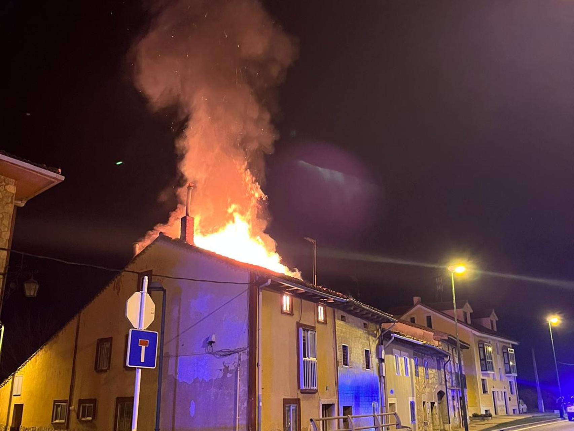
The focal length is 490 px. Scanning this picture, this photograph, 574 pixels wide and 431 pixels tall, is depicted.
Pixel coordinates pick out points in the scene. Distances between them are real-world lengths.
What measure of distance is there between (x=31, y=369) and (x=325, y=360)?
16.0 meters

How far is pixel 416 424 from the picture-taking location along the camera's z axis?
94.1 ft

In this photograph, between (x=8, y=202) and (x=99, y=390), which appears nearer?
(x=8, y=202)

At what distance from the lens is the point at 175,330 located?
65.1 ft

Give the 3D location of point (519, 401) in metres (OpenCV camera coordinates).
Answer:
(27.38, 21.81, 57.91)

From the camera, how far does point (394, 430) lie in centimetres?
2138

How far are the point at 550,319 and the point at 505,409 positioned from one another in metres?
14.2

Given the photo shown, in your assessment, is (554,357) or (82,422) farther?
(554,357)

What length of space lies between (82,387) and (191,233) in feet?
28.3

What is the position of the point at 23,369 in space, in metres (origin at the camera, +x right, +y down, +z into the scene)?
(-14.24, 8.29, 26.58)

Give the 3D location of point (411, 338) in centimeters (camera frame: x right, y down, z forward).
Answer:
(732, 720, 2894)

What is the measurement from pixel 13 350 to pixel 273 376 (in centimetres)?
3146

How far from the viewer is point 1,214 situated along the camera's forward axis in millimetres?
11719

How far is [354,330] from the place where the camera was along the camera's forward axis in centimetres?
2403

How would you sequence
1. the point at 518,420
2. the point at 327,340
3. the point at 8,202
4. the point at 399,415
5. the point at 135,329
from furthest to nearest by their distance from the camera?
1. the point at 518,420
2. the point at 399,415
3. the point at 327,340
4. the point at 8,202
5. the point at 135,329

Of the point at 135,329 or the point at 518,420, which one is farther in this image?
the point at 518,420

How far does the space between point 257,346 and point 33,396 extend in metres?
14.7

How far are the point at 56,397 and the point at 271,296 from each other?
1291 centimetres

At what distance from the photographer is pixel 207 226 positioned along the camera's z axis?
87.5 feet

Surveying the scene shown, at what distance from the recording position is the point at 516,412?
54781 millimetres

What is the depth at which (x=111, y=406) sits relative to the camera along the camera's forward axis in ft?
68.3

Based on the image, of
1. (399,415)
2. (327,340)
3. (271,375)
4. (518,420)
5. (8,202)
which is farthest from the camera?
(518,420)

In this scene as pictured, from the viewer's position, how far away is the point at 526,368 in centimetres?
6419
